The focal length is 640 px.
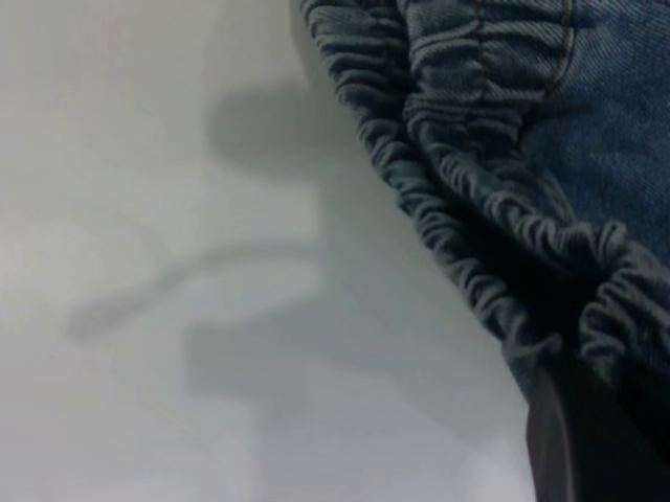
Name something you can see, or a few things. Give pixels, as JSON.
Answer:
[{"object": "ruffled waistband", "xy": [460, 209]}]

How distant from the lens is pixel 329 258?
24.2cm

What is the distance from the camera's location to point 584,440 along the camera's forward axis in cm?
9.3

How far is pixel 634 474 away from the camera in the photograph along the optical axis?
0.277ft

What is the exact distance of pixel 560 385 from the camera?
0.110 m

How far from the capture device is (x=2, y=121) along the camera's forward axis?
24.5 cm

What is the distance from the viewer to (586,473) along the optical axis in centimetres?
8.5
